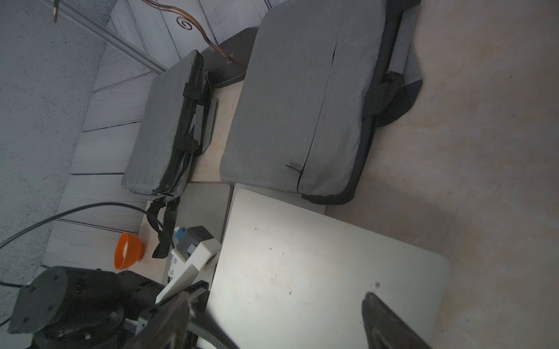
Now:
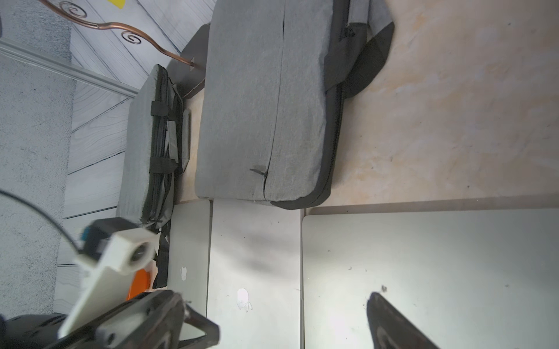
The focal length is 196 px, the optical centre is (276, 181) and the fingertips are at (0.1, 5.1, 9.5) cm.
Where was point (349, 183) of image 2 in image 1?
[366, 192]
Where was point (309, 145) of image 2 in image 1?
[343, 156]
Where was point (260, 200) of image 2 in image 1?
[292, 192]
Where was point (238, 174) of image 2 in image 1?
[272, 167]
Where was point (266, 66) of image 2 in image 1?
[311, 83]
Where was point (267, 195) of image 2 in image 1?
[300, 189]
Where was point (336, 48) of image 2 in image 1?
[377, 88]
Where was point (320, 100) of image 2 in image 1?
[358, 124]
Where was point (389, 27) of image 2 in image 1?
[418, 82]
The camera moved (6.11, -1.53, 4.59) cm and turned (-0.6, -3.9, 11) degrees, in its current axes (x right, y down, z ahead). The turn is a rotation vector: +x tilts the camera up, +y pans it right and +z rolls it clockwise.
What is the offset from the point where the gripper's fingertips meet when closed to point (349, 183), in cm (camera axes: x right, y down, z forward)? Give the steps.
Same point in image 1: (366, 192)
Lens distortion: small
Corrected for the turn = (366, 192) rotated by (0.6, 3.9, -11) degrees = (383, 171)
Shift in x = 383 - 349 = 34 px
Pixels from centre = 383 - 276 = 107 px
Depth = (focal length × move right - pixels from centre × move ahead) / shift = (196 × 6.11 - 107 × 4.59) / 34 = (1197.56 - 491.13) / 34 = 706.43 / 34 = 20.8 cm
Right of the camera = (x - centre x) × depth / focal length = (349 - 276) × 20.8 / 196 = 7.7 cm
Down from the camera = (y - centre y) × depth / focal length = (183 - 181) × 20.8 / 196 = 0.2 cm
From the fingertips = (right, down, depth) - fingertips = (7.7, 0.2, 20.8) - (0.1, 5.1, 9.5) = (7.6, -4.9, 11.3) cm
Is that point where the fingertips would close? no
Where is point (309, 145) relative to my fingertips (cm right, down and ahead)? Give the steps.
Same point in image 1: (343, 156)
Lens distortion: small
Corrected for the turn = (343, 156) rotated by (0.6, 3.9, -11) degrees = (352, 139)
Shift in x = 352 - 309 = 43 px
Pixels from centre = 352 - 276 = 76 px
Depth = (focal length × move right - pixels from centre × move ahead) / shift = (196 × 6.11 - 76 × 4.59) / 43 = (1197.56 - 348.84) / 43 = 848.72 / 43 = 19.7 cm
Right of the camera ≈ 3.4 cm
Down from the camera ≈ -3.4 cm
From the fingertips = (right, down, depth) - fingertips = (3.4, -3.4, 19.7) - (0.1, 5.1, 9.5) = (3.3, -8.5, 10.2) cm
Is that point where the fingertips would close? no
